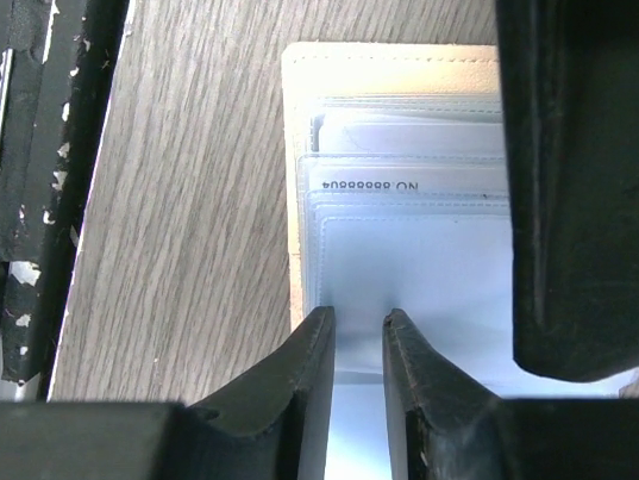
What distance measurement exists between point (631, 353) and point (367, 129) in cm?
9.0

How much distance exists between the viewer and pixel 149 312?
0.538 ft

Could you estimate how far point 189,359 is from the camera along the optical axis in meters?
0.167

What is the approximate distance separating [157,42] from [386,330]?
99mm

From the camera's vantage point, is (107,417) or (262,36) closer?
(107,417)

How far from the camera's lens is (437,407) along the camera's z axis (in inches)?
2.93

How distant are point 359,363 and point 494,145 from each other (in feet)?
0.238

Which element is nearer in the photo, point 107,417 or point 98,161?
point 107,417

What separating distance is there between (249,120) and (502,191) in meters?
0.073

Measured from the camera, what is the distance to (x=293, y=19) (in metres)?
0.140

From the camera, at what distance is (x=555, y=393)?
5.82 inches

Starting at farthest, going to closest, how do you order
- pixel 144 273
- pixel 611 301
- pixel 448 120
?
pixel 144 273
pixel 448 120
pixel 611 301

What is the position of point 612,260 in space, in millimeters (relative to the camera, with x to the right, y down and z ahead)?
(36, 2, 60)

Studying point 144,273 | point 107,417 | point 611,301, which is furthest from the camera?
point 144,273

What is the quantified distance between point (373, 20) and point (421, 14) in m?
0.013

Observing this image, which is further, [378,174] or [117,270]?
[117,270]

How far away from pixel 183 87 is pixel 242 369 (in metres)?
0.087

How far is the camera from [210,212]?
0.155 metres

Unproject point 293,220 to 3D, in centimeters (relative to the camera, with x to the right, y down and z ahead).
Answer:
(-0.7, -0.5, 15.1)

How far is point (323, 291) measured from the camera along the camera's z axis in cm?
14.8

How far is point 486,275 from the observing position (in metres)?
0.140

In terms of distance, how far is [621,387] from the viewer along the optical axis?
0.509ft

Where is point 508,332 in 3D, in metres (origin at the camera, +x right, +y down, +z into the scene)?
(0.054, 0.027, 0.143)
